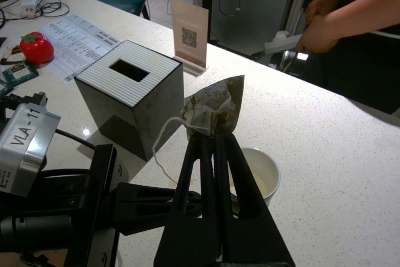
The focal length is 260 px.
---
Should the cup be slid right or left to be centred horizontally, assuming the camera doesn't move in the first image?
left
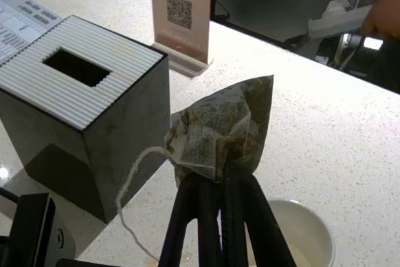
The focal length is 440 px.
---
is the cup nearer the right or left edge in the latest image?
right
